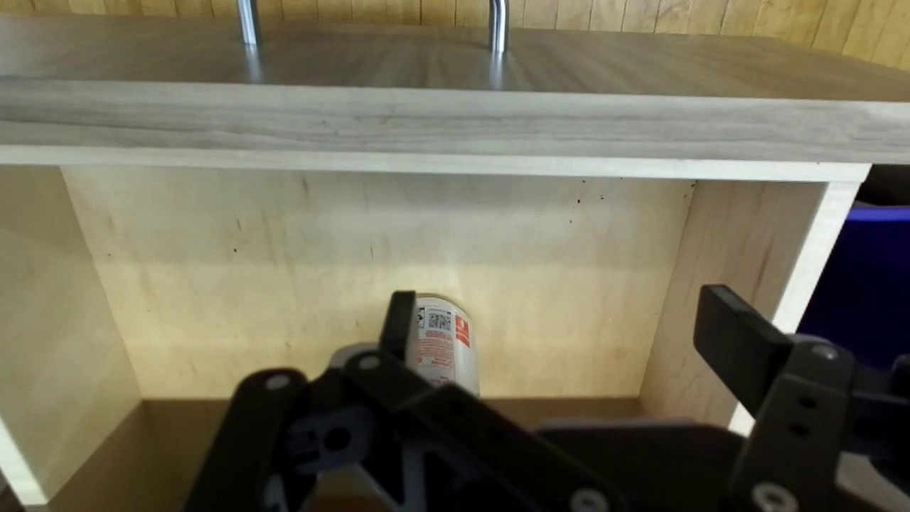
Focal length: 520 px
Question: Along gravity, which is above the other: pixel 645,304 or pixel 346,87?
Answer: pixel 346,87

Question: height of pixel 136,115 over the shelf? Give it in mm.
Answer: 107

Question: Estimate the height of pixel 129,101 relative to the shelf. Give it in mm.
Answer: 108

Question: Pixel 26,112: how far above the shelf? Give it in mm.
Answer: 108

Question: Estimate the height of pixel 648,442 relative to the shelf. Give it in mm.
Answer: 204

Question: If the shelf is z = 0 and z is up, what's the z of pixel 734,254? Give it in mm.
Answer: 50

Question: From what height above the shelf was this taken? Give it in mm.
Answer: 264

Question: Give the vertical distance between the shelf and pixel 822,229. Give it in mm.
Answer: 89

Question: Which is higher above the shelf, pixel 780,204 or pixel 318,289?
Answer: pixel 780,204

